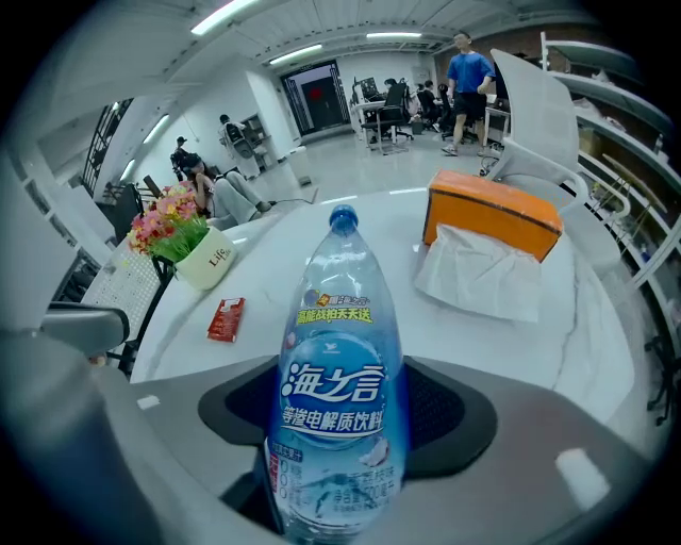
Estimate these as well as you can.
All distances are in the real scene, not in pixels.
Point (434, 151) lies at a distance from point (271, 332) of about 109.4 inches.
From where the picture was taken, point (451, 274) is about 5.9 inches away.
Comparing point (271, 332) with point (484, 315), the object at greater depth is point (271, 332).
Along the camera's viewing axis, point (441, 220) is 6.3 inches out.
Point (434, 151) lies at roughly 67.8 inches from the camera.
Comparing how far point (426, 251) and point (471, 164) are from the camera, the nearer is point (426, 251).
